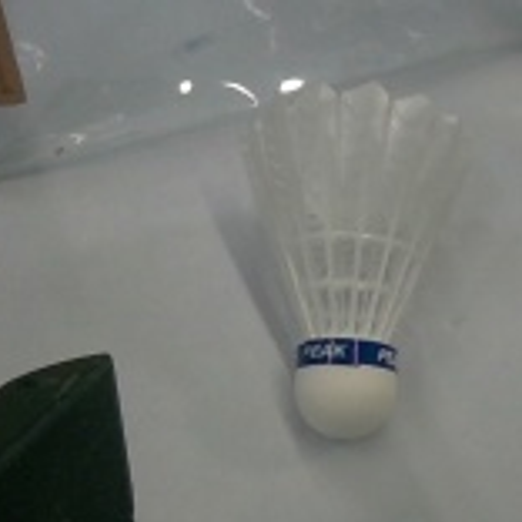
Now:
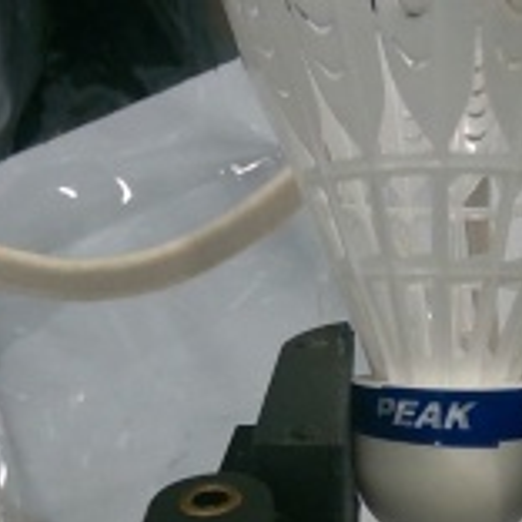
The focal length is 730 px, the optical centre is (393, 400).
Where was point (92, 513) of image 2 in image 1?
[74, 84]
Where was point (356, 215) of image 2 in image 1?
moved
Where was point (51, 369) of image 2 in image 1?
out of view
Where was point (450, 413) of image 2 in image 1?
moved
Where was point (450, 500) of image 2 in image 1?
moved
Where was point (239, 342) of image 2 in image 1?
out of view
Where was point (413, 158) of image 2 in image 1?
moved
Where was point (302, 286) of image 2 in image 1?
out of view
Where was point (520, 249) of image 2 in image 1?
moved
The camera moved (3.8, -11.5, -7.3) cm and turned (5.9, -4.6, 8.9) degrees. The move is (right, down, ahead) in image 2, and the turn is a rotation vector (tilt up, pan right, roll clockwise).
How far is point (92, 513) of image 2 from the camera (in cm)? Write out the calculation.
In image 1: (74, 84)
Lens distortion: small
With the camera's turn undone = (74, 84) rotated by (-5.9, 4.6, -8.9) degrees = (115, 223)
Shift in y = 223 − 513 = -290 px
Pixels from centre = 223 − 400 = -177 px
Depth = (focal length × move down − pixels from centre × move ahead) ÷ shift = (730 × (-11.5) − (-177) × (-7.3)) ÷ (-290) = (-8395 − 1292.1) ÷ (-290) = -9687.1 ÷ (-290) = 33.4 cm
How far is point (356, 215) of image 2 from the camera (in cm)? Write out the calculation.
In image 1: it moved, so can't triangulate
Estimated depth ≈ 8.8 cm
